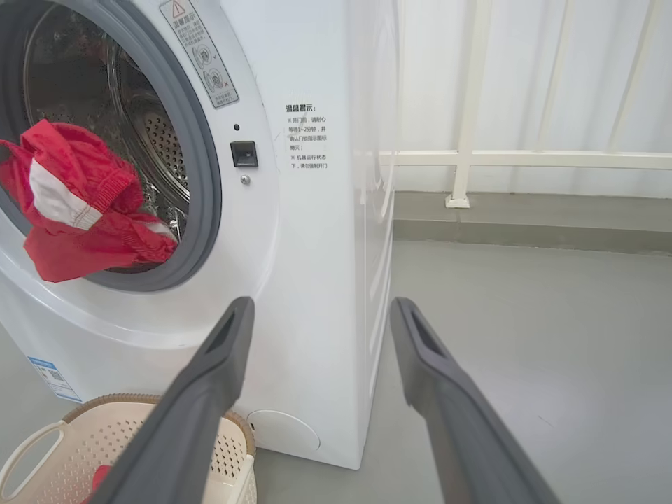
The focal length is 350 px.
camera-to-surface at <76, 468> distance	42.4 centimetres.
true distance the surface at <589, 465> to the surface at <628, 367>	23.7 centimetres.
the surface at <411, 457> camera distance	50.3 centimetres.
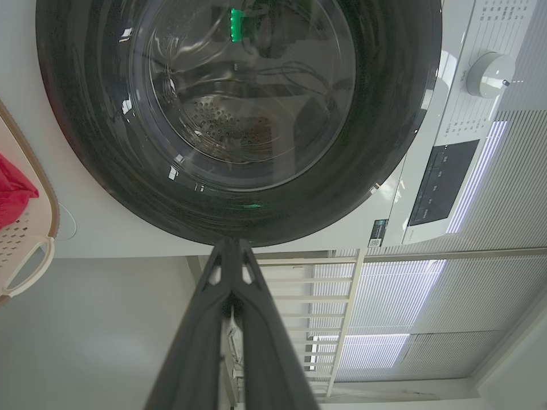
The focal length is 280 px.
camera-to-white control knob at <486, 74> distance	37.3 centimetres.
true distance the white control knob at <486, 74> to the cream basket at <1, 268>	69.8 centimetres.
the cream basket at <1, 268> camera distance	33.8 centimetres.
